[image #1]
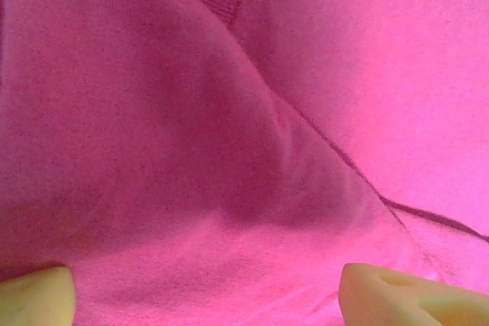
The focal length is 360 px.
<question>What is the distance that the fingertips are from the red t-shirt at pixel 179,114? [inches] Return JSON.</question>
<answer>{"value_in": 1.8}</answer>
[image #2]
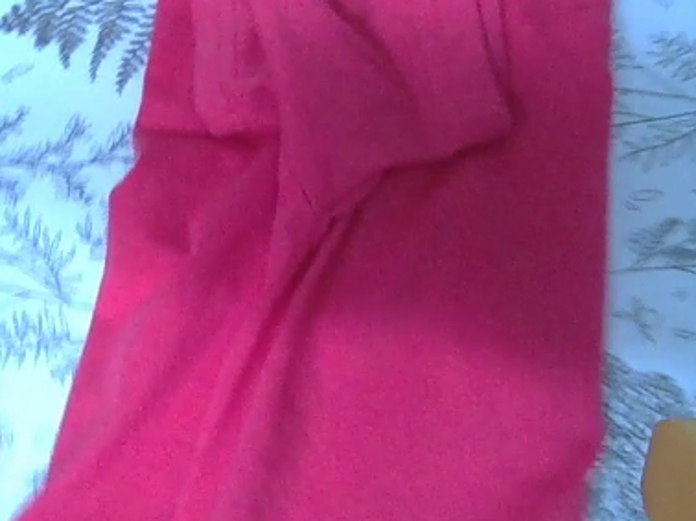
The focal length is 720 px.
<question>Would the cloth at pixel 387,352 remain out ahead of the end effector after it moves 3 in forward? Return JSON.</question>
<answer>{"value": true}</answer>
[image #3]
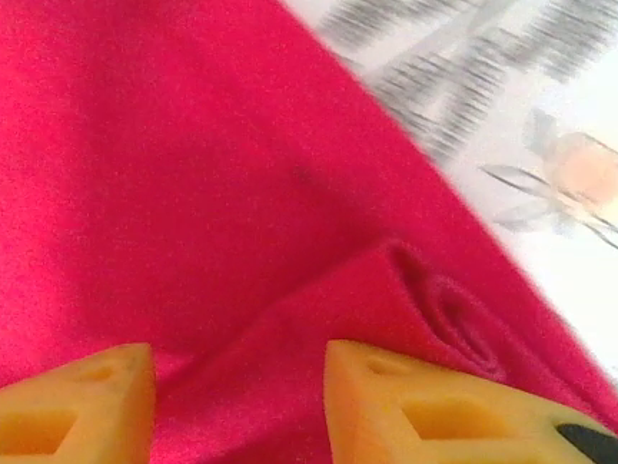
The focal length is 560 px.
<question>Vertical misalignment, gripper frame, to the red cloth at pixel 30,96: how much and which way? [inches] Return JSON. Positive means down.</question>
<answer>{"down_in": -1.5}</answer>
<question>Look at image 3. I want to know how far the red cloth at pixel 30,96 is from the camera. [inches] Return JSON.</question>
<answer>{"value_in": 3.9}</answer>
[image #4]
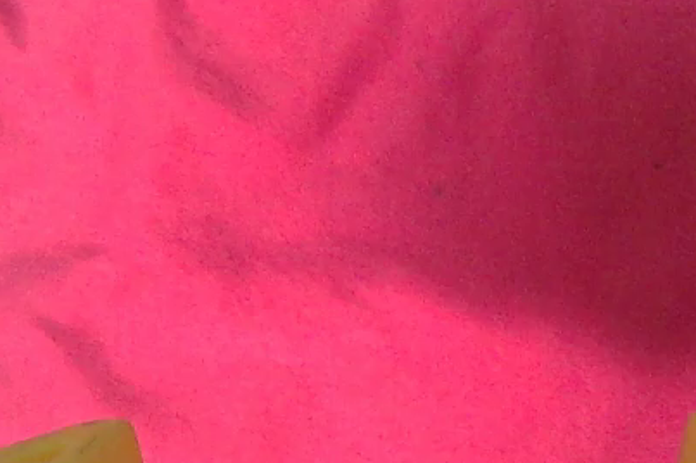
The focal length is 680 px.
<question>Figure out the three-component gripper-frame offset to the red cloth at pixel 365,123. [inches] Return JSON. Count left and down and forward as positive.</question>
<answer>{"left_in": 0.4, "down_in": -0.3, "forward_in": 4.4}</answer>
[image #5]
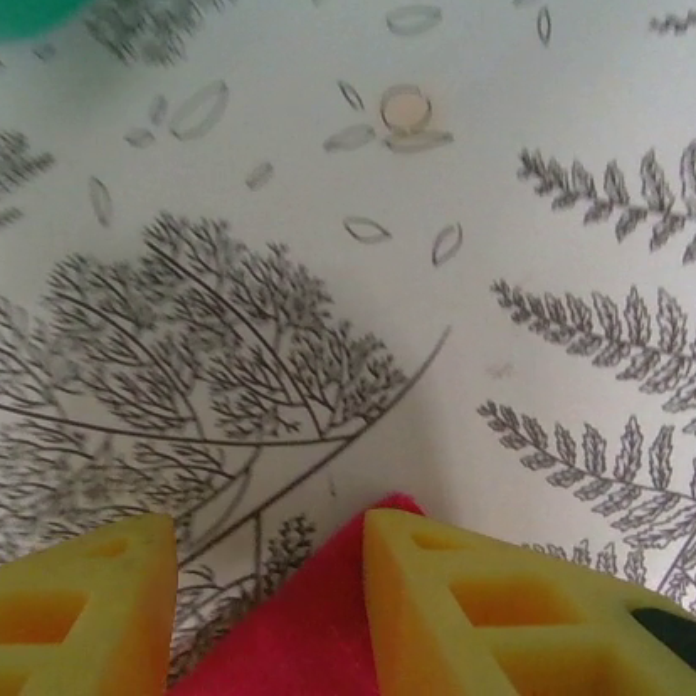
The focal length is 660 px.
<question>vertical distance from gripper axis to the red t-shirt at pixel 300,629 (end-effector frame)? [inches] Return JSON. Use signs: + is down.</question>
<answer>{"down_in": 0.6}</answer>
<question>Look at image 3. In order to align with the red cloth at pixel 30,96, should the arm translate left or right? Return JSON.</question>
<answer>{"value": "left"}</answer>
